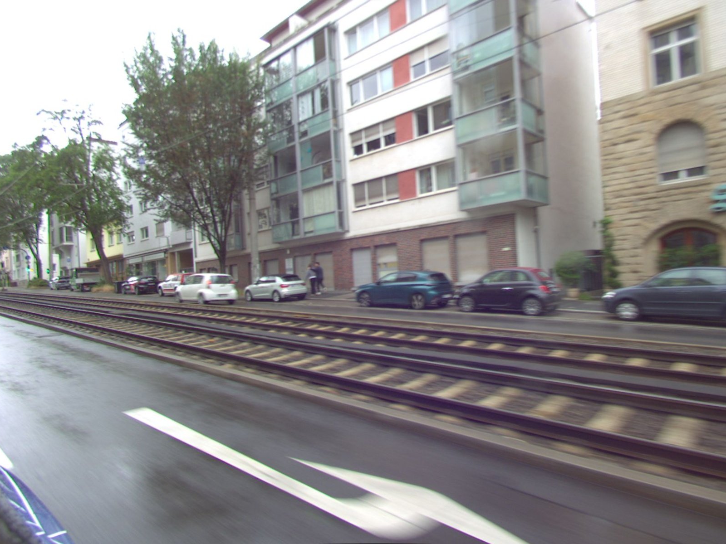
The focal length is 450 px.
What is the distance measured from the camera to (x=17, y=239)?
66573mm

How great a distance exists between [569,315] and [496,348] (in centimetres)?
619

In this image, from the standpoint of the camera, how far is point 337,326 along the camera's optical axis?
12888mm

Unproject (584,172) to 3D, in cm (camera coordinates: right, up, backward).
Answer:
(1303, 572, -2612)

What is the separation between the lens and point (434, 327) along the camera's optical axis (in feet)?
37.5

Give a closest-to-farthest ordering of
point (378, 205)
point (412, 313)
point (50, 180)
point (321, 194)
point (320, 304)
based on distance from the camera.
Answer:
point (412, 313) → point (320, 304) → point (378, 205) → point (321, 194) → point (50, 180)

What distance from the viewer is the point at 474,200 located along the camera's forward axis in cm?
1963

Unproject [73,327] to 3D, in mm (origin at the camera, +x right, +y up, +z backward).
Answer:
(-9292, -1750, -14919)

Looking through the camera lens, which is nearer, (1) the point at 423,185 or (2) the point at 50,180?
(1) the point at 423,185

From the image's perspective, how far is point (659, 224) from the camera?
15.1 meters

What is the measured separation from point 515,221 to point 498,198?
1.26 m

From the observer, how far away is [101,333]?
43.9 ft

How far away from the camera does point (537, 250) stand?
20512mm

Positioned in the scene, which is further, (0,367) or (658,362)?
(0,367)

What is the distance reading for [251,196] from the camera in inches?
1089

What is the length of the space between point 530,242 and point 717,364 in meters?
13.6

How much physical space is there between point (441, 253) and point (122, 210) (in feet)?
104

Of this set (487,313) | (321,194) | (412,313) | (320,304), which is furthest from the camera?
(321,194)

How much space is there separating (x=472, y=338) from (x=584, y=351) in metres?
2.36

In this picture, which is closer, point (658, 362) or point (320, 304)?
point (658, 362)

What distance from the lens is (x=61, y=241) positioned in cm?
6401

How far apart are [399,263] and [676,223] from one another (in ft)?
39.9

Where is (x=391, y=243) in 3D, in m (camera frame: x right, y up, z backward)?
(1.52, 1.47, -23.64)
